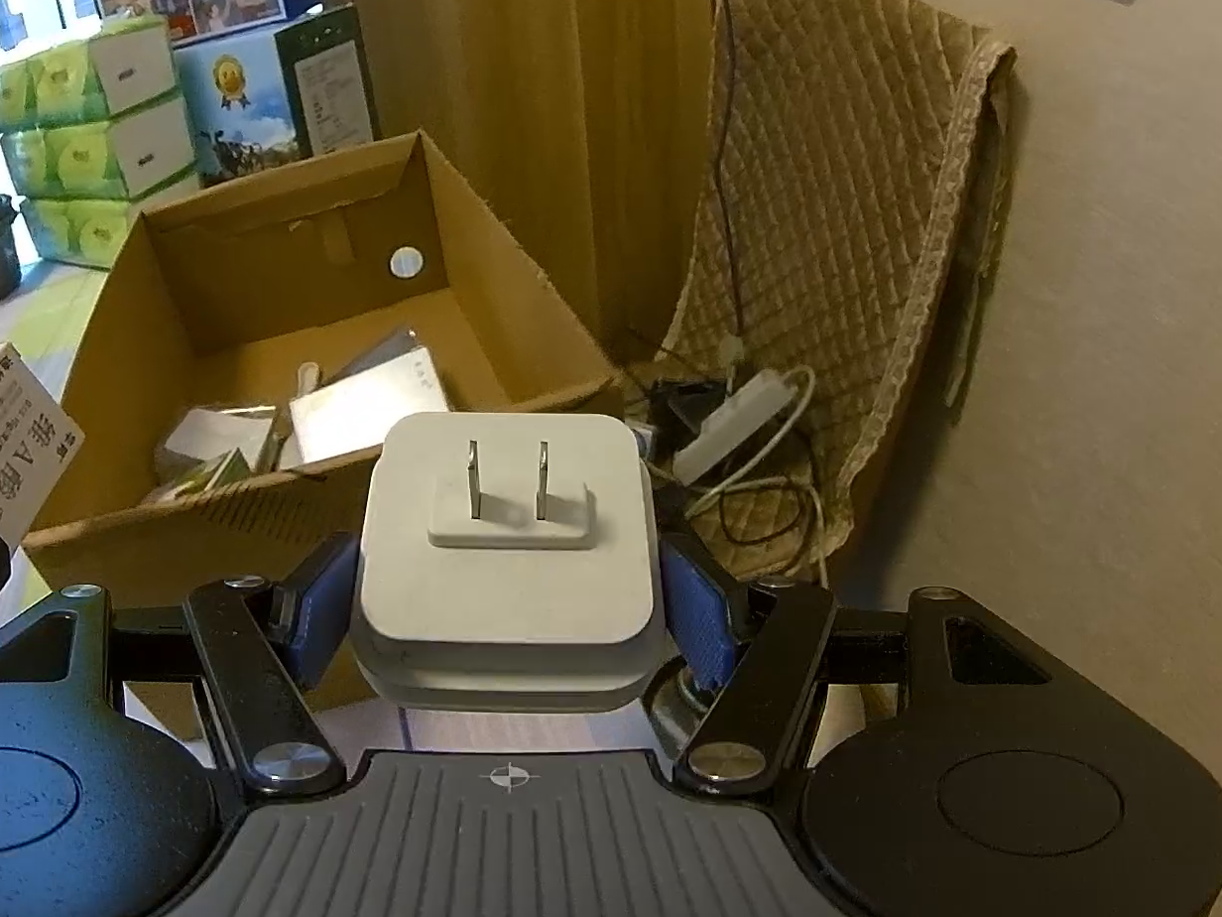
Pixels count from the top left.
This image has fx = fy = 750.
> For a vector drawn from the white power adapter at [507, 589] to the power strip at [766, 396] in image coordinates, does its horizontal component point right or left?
right
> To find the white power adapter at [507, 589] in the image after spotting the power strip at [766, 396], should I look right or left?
left
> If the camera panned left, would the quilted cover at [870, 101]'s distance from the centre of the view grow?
yes
